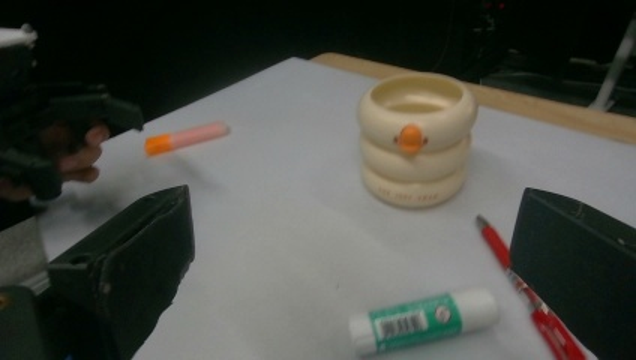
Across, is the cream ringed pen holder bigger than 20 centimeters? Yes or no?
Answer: no
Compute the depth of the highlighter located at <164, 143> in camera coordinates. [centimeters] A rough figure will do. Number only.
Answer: 45
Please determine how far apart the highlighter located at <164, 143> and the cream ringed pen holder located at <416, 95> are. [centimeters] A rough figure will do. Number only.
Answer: 34
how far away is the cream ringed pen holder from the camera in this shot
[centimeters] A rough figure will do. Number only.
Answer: 32
